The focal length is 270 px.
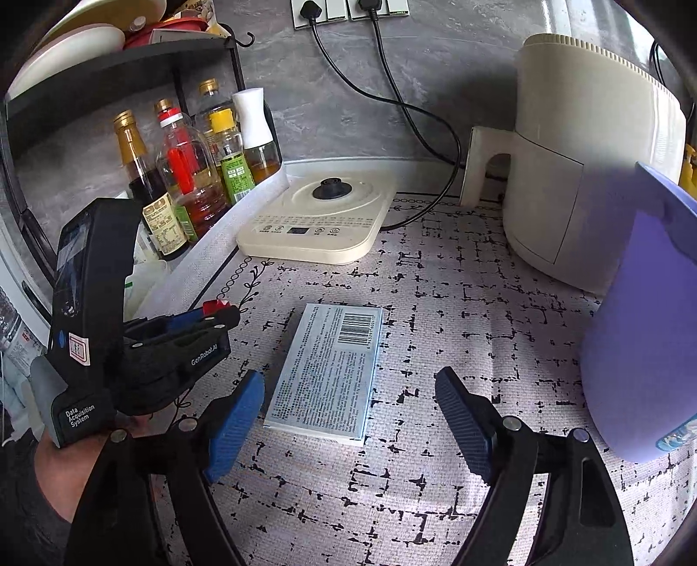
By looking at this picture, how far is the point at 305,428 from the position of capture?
16.0 centimetres

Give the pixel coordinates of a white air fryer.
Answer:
[587,165]

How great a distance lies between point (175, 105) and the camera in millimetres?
348

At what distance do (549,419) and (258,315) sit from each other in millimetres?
268

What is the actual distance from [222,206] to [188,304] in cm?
15.9

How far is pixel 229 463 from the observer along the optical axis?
0.233 ft

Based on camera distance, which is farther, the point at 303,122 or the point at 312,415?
the point at 303,122

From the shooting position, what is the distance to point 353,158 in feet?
1.352

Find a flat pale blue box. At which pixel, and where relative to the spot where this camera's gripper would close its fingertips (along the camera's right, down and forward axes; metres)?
[327,370], offset (-0.016, 0.015, 0.056)

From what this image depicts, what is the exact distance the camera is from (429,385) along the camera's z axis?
179 mm

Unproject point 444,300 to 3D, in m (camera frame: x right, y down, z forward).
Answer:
(0.088, 0.002, 0.234)

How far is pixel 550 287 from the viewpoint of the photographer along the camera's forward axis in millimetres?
225

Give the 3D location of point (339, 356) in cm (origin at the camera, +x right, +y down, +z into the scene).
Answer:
(-0.7, 4.2, 19.2)

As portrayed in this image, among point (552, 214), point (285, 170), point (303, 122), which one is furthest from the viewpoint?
point (285, 170)

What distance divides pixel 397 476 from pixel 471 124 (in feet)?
1.453

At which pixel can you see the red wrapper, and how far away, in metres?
(216, 305), 0.214 metres

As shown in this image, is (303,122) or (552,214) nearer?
(552,214)

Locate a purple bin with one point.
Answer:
[636,327]

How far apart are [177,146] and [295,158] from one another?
0.232 m

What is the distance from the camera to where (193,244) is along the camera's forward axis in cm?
35.5

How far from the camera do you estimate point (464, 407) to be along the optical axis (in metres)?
0.084
